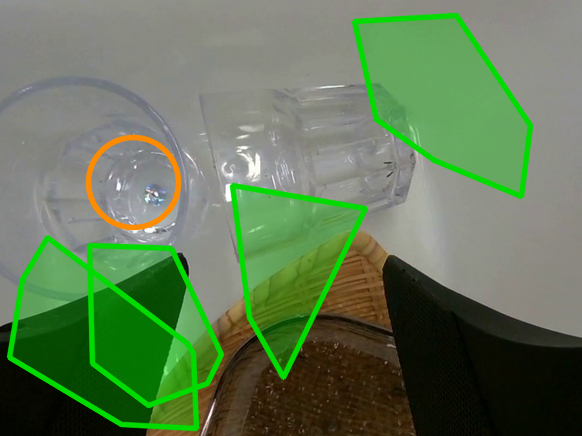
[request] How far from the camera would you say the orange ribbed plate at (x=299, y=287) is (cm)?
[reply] 19.5
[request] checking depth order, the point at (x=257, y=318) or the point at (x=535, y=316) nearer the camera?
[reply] point at (x=257, y=318)
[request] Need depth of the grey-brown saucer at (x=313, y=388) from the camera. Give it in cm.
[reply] 20.4
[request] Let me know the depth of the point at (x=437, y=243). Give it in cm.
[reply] 22.6
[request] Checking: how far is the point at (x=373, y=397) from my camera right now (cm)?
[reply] 20.3
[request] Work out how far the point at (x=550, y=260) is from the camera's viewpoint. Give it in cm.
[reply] 22.7
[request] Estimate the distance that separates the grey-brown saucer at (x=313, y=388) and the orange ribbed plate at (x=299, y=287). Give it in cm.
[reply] 6.0
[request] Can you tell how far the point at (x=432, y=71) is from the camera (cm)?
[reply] 22.1
